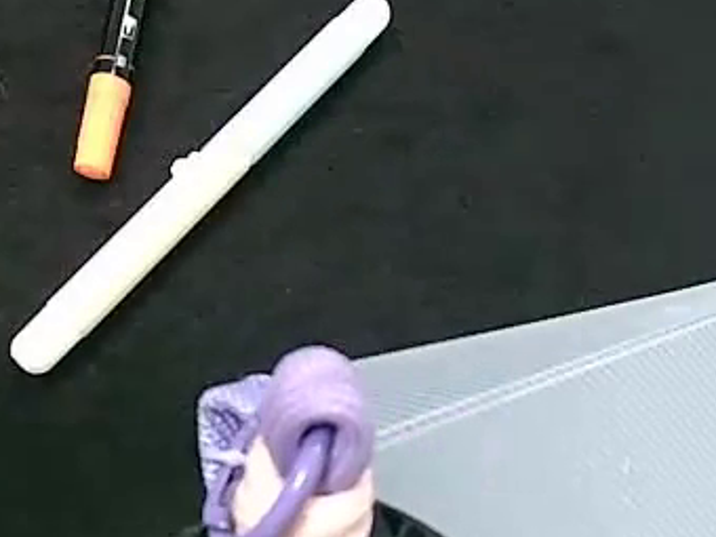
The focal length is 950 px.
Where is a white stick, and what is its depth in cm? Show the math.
Location: (207, 171)
Opposite edges: (180, 161), (219, 199)
Size in the image = √((219 − 180)² + (199 − 161)²) = 54 px
Real size ≈ 1.5 cm
Depth = focal length × real size ÷ size in the image = 950 × 1.5 ÷ 54 = 26.4 cm
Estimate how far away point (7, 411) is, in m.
0.242
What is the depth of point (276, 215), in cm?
26.9
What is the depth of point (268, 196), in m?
0.270
